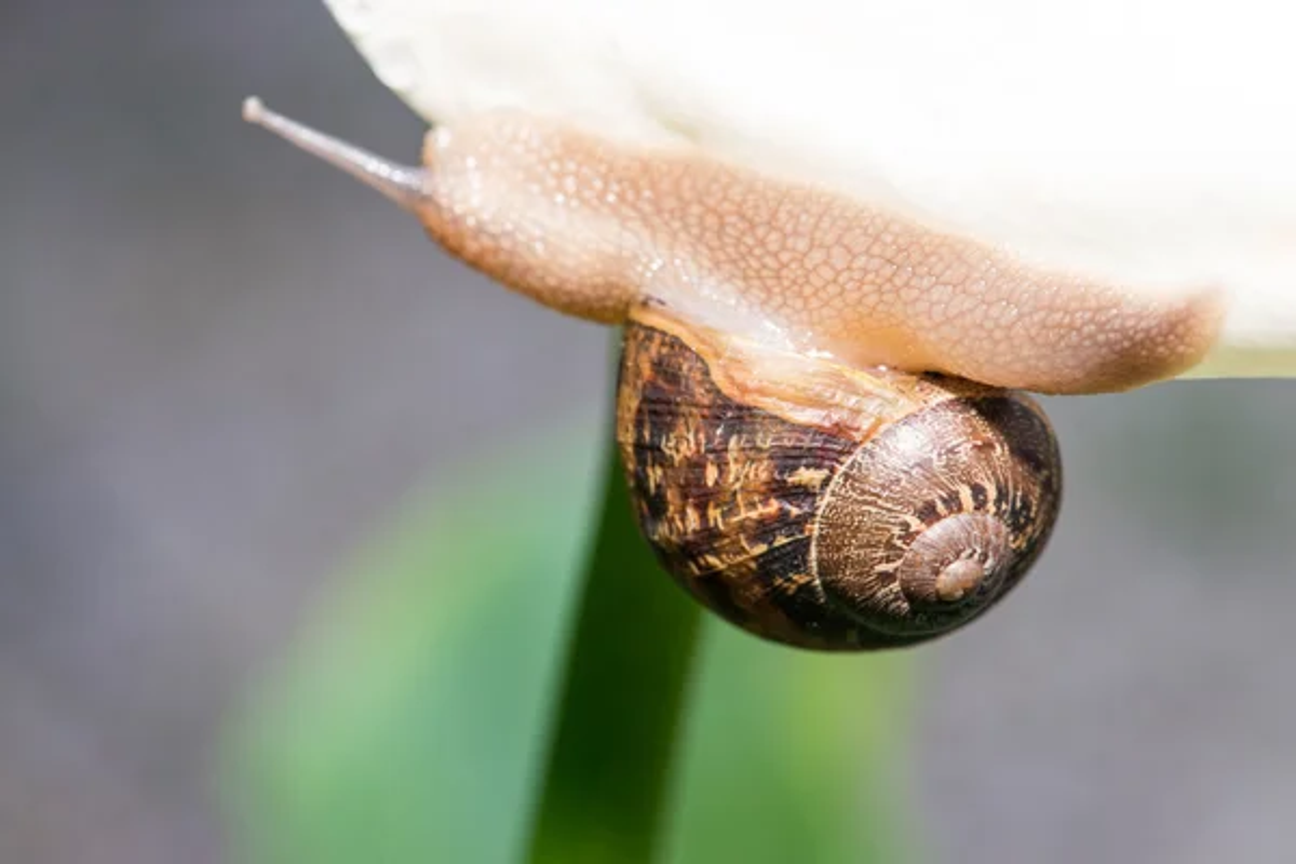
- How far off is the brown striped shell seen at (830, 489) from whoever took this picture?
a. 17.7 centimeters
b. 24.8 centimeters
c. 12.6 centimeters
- a. 17.7 centimeters
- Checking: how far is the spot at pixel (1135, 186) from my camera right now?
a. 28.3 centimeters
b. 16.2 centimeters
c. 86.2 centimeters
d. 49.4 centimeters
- b. 16.2 centimeters
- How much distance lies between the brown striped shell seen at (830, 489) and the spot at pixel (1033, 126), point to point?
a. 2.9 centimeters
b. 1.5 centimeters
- a. 2.9 centimeters
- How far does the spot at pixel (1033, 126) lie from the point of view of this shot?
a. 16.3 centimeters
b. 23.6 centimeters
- a. 16.3 centimeters
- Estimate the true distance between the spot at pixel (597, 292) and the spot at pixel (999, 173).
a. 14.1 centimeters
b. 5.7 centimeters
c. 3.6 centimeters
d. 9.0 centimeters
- c. 3.6 centimeters
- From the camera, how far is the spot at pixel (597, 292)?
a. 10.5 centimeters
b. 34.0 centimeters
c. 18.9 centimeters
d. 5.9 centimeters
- c. 18.9 centimeters
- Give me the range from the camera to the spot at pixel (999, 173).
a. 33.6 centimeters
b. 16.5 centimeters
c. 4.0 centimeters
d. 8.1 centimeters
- b. 16.5 centimeters
